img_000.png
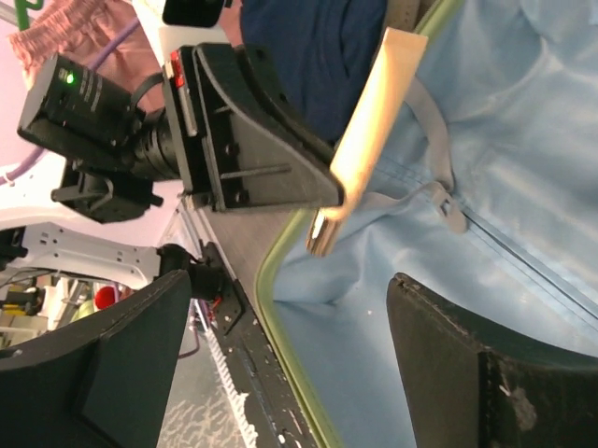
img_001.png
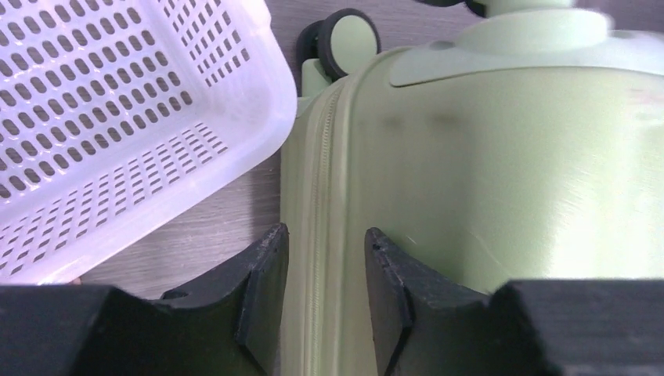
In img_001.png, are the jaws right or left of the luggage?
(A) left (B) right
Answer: (A) left
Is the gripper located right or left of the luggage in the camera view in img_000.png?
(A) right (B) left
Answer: (B) left
